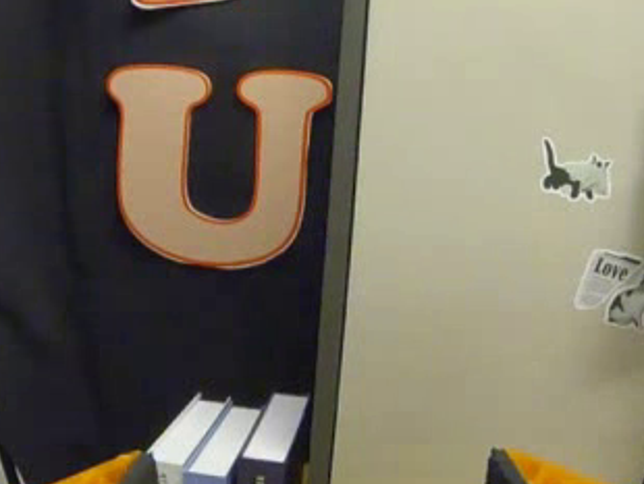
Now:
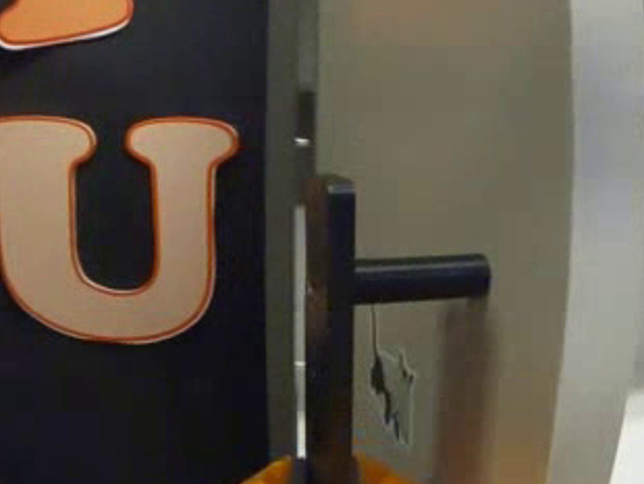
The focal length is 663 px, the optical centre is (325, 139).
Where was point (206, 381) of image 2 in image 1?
[281, 307]
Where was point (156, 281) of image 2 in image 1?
[252, 212]
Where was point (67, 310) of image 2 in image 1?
[171, 235]
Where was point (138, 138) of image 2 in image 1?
[247, 86]
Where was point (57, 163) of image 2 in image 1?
[176, 105]
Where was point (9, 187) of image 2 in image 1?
[132, 126]
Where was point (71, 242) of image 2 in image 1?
[182, 175]
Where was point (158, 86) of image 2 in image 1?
[267, 44]
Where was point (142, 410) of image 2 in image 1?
[226, 329]
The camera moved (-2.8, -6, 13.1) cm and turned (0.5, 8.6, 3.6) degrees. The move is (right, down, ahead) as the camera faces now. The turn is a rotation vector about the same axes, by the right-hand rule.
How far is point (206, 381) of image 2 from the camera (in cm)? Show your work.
In image 1: (281, 307)
Lens distortion: too large to triangulate
Depth ≈ 78.8 cm
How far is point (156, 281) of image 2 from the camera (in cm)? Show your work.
In image 1: (252, 212)
Lens distortion: too large to triangulate
Depth ≈ 77.6 cm
